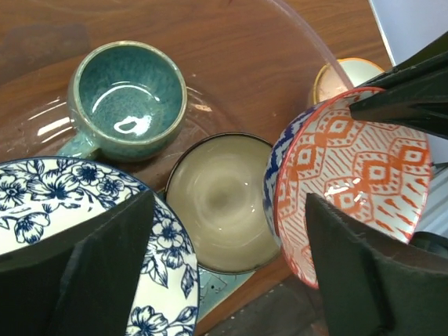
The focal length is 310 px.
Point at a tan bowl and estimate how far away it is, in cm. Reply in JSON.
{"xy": [214, 184], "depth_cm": 32.9}
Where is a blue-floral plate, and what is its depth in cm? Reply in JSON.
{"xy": [41, 196], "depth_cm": 23.1}
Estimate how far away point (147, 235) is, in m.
0.139
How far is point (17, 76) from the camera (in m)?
0.251
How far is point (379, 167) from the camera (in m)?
0.205
